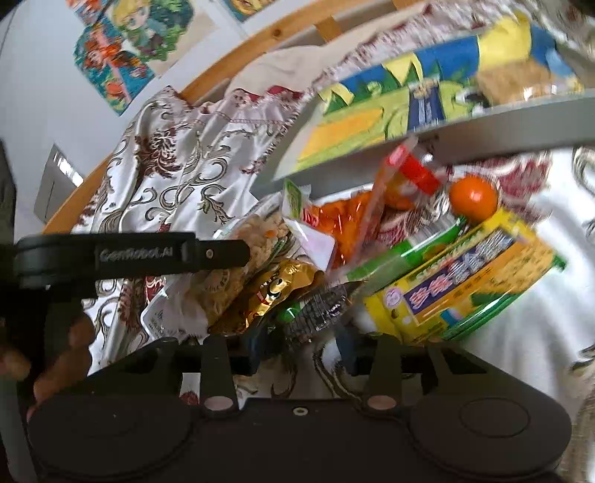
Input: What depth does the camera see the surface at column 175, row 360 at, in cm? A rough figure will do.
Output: About 8 centimeters.
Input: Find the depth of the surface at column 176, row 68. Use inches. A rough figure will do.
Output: About 25 inches.
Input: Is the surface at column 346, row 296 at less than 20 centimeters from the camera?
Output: Yes.
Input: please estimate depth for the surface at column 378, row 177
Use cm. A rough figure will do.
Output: About 15 centimeters.
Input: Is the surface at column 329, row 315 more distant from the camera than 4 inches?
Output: Yes.
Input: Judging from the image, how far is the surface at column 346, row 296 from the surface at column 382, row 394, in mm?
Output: About 98 millimeters.
